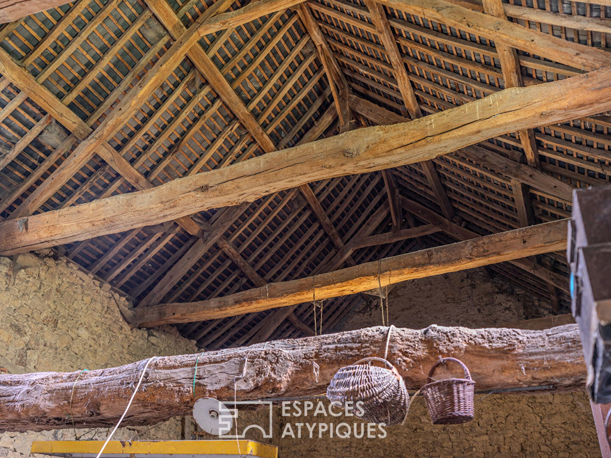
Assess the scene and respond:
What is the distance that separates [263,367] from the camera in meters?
2.60

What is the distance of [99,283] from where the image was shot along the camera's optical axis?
5.70m

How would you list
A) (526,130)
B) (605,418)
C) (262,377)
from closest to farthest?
(605,418) < (262,377) < (526,130)

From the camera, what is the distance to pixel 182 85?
4.66m

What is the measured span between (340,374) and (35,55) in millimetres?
3357

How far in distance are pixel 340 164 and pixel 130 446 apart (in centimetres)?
201

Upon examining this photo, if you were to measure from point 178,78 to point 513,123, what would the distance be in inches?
118

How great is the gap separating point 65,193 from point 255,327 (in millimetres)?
3557

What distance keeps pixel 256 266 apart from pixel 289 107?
220cm

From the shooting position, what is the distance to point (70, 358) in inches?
205

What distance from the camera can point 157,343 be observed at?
645cm

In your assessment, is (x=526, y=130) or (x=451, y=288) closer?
(x=526, y=130)

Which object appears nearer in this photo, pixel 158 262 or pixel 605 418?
pixel 605 418

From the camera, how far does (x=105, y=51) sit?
4230 millimetres

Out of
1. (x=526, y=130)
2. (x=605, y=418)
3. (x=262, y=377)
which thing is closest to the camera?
(x=605, y=418)

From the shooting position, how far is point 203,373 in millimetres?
2722

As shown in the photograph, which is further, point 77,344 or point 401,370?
point 77,344

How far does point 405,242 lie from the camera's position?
8446mm

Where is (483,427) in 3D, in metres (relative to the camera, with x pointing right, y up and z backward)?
(2.37, -2.65, -6.97)

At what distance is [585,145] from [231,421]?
3.20m

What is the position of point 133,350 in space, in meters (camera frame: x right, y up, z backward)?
(-1.99, -1.41, -6.05)

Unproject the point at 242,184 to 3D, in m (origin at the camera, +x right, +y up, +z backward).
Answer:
(-0.41, 0.29, -3.42)

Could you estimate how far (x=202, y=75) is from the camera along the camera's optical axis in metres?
4.72
